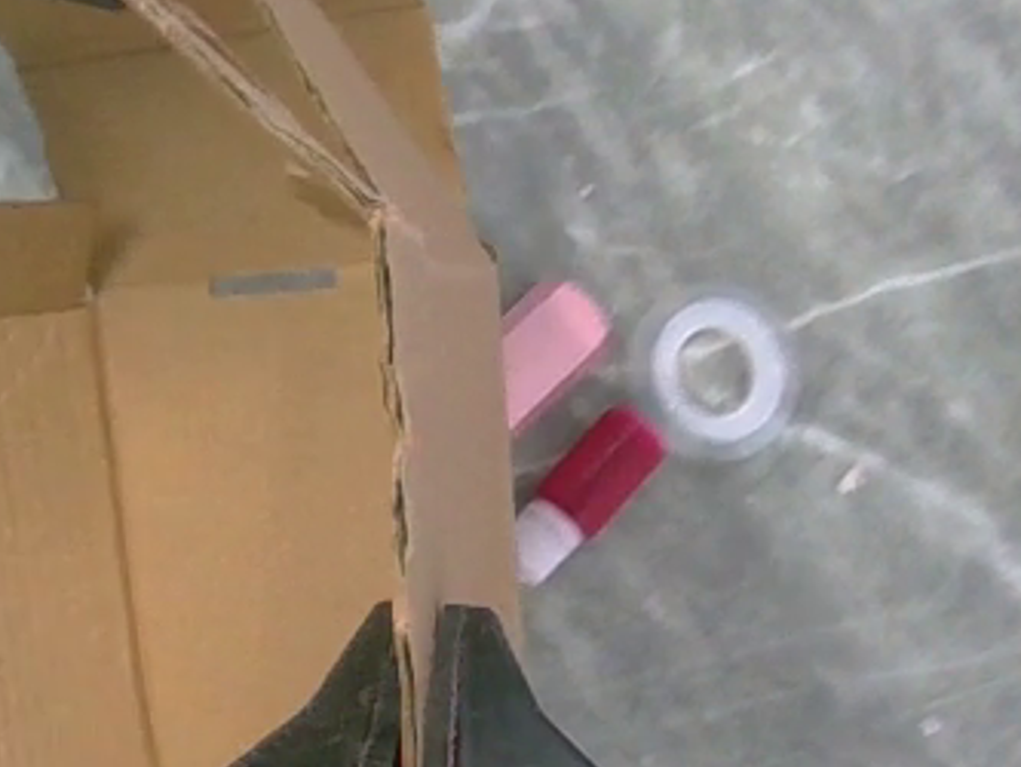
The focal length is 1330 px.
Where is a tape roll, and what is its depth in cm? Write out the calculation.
Position in the image: (731, 431)
Endpoints: (704, 294), (737, 457)
Span in the image = √((737 - 704)² + (457 - 294)²) = 166 px
True span ≈ 4.7 cm
Distance = focal length × true span / span in the image = 1330 × 4.7 / 166 = 37.7 cm
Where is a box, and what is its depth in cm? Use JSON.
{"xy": [191, 348], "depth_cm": 27.6}
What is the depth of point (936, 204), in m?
0.405
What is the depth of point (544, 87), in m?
0.374
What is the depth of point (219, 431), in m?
0.279
